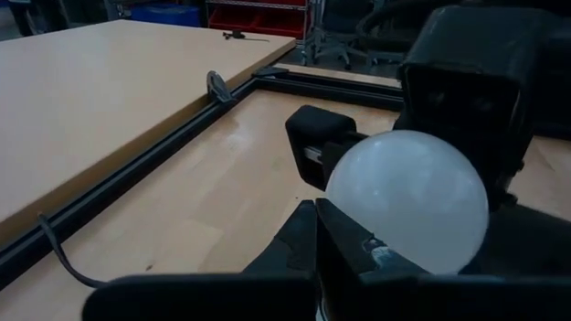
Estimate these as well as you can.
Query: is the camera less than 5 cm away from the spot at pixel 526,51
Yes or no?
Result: no
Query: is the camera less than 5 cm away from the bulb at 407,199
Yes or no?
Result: no
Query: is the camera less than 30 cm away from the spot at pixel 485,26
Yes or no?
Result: yes
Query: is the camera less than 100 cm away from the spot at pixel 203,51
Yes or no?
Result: yes
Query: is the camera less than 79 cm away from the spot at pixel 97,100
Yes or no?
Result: yes
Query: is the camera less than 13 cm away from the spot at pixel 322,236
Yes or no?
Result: yes
